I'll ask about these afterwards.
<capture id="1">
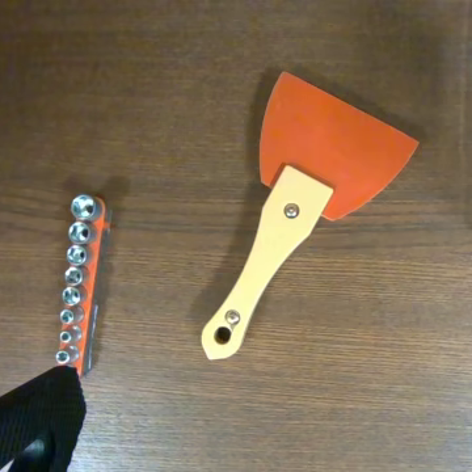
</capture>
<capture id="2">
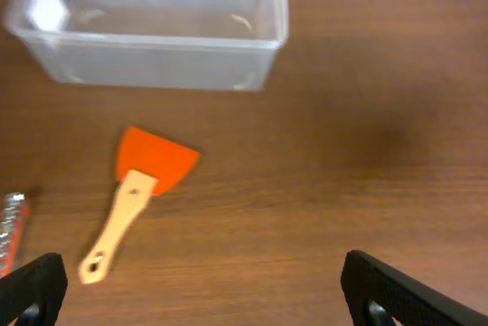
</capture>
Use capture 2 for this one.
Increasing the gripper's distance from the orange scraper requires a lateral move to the right.
